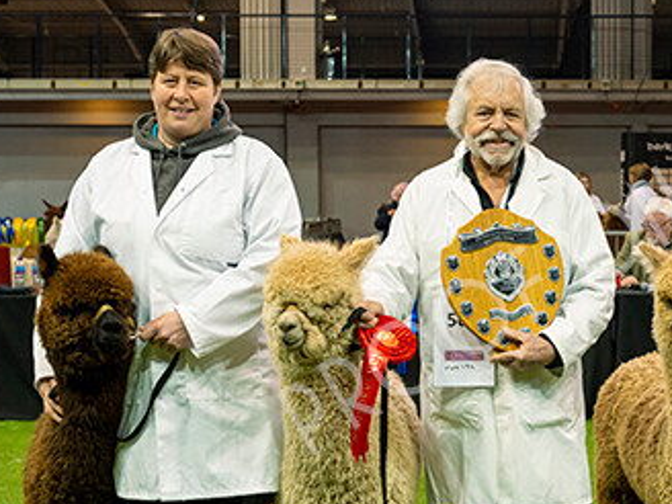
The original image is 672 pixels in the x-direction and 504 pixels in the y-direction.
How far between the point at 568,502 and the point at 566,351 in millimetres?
411

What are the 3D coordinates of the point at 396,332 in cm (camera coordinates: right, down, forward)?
(15, 20, 259)

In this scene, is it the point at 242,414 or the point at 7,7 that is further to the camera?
the point at 7,7

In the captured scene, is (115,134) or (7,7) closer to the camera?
(115,134)

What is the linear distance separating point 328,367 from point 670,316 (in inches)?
36.2

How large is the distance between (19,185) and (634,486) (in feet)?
53.7

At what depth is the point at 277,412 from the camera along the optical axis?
292 cm

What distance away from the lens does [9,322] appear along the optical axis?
7.78 meters

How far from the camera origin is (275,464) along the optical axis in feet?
9.43

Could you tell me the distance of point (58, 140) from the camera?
1809 cm

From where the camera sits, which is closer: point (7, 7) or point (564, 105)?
point (564, 105)

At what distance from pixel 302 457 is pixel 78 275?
735 millimetres

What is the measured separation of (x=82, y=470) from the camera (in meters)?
2.92

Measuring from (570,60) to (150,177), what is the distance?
18425 millimetres

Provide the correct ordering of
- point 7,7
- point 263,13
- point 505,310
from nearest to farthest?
point 505,310
point 263,13
point 7,7

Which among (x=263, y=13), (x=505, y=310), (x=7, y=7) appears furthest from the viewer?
(x=7, y=7)

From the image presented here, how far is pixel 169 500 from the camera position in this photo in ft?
9.38

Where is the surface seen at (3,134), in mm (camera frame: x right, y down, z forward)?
(-5229, -1871, 18251)

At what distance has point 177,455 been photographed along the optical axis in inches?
111

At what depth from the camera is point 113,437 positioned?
2951 mm

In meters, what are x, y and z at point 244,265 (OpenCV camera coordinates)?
(-0.23, 0.04, 2.84)

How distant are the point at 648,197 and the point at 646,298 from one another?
4.34 m

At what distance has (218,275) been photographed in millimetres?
2847
